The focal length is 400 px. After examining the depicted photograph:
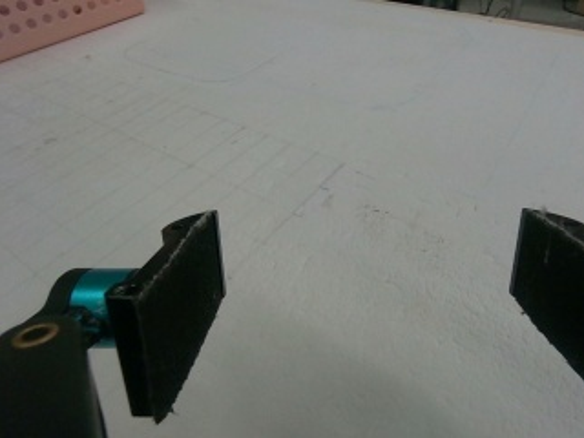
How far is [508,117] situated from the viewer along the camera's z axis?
0.800ft

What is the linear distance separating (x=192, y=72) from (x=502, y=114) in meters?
0.24

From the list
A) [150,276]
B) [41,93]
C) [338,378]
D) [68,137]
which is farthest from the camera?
[41,93]

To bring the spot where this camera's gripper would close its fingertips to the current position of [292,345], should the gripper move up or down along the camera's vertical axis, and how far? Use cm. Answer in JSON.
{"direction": "down", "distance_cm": 4.2}

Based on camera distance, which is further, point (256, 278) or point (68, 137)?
point (68, 137)

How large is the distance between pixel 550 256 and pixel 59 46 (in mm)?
465

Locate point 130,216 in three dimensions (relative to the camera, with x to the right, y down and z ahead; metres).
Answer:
(-0.084, -0.001, 0.215)

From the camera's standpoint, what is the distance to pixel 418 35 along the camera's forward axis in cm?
35.2

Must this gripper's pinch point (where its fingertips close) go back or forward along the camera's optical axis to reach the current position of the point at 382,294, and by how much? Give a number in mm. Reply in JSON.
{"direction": "forward", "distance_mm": 51}

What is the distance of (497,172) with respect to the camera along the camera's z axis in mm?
208

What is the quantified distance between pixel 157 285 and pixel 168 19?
1.470ft

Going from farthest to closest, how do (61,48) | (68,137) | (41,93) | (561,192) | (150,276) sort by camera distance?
(61,48)
(41,93)
(68,137)
(561,192)
(150,276)

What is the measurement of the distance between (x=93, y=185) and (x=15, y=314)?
8.5 cm

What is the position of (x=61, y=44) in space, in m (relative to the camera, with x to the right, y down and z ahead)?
(-0.227, -0.173, 0.411)

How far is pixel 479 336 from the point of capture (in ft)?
0.47

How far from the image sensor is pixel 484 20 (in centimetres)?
36.5

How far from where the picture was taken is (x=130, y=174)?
24.1 centimetres

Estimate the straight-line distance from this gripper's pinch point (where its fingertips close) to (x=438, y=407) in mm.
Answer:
67

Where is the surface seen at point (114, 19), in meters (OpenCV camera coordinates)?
(-0.189, -0.214, 0.439)

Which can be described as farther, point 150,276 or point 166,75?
point 166,75

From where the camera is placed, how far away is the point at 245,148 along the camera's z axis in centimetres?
24.8

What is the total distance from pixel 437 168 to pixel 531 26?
24.3 cm

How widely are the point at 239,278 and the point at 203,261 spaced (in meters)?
0.09

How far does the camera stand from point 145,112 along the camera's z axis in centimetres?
29.4

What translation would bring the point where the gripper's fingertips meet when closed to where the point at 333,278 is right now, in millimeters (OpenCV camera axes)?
(-1, 19, 60)

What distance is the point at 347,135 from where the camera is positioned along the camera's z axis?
0.811 ft

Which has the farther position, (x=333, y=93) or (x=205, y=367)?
(x=333, y=93)
